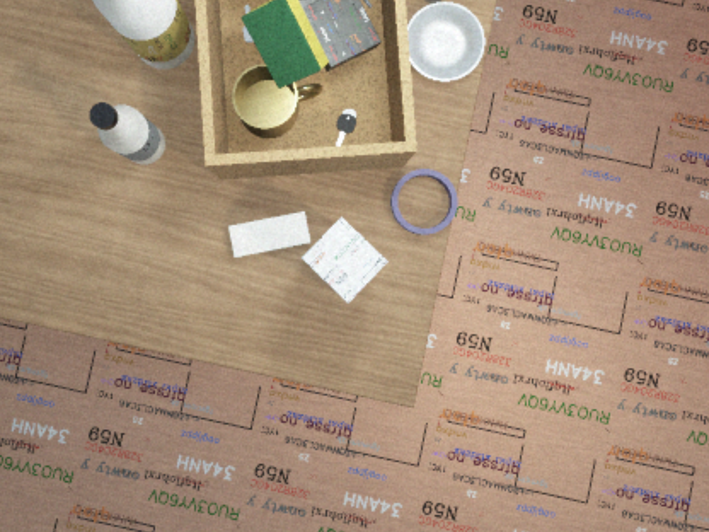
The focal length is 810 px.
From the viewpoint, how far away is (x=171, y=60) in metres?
1.110

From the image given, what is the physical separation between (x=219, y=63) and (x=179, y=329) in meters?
0.377

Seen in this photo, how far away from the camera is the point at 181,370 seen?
6.266ft

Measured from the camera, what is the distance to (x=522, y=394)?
76.64 inches

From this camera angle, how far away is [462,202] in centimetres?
193.8

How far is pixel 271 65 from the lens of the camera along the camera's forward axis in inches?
40.27

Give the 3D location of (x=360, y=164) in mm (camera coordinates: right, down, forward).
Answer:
(8, -137, 1090)

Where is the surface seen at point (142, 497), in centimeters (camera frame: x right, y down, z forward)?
(-49.6, 53.7, 190.8)

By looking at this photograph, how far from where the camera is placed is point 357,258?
967 millimetres

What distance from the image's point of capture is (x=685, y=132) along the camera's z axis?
6.433 feet

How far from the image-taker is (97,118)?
91.5 centimetres

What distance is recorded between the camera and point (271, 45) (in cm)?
100.8

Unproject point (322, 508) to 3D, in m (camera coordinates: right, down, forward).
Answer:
(-0.075, 0.562, 1.927)
